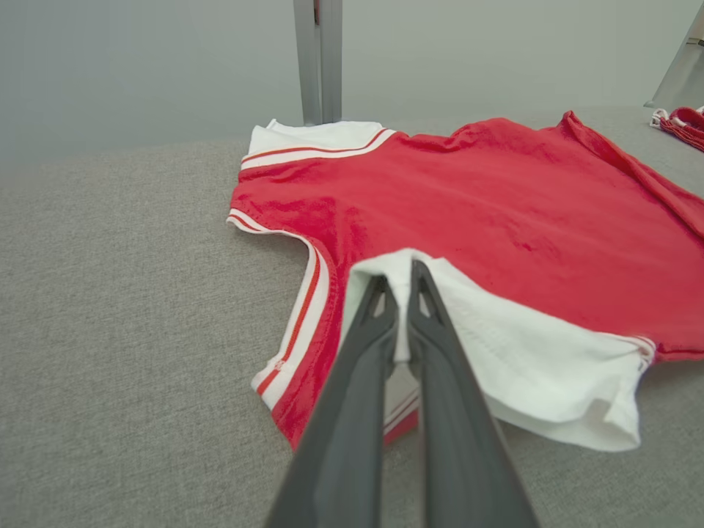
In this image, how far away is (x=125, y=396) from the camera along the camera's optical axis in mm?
184

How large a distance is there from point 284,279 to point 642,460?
223 mm

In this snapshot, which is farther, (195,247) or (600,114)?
(600,114)

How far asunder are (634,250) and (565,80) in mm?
762

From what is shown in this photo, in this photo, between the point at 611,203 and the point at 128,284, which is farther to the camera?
the point at 611,203

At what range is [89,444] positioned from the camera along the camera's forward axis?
0.170 meters

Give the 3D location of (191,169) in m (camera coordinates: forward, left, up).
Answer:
(0.331, 0.142, 0.085)

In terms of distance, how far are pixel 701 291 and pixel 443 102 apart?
0.644m

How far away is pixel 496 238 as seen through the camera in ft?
0.851

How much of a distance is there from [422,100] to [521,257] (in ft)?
1.962

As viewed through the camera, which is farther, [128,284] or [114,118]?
[114,118]

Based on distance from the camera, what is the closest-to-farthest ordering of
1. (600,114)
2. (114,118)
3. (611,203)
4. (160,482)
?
1. (160,482)
2. (611,203)
3. (600,114)
4. (114,118)

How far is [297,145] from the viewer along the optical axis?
0.330 meters

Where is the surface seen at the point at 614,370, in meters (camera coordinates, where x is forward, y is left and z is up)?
(0.117, -0.093, -0.038)

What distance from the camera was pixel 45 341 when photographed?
20.5cm

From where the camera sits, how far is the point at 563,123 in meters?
0.403

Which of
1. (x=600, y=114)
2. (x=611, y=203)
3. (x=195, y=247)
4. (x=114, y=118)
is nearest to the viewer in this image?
(x=195, y=247)

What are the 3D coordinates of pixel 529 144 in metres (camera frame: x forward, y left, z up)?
(0.350, -0.184, 0.125)

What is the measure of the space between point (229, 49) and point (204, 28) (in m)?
0.044

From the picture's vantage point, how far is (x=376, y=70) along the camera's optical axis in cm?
66.7

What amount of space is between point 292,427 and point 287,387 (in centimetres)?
1.9

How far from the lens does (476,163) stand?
1.096ft

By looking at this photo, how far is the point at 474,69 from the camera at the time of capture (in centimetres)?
71.9
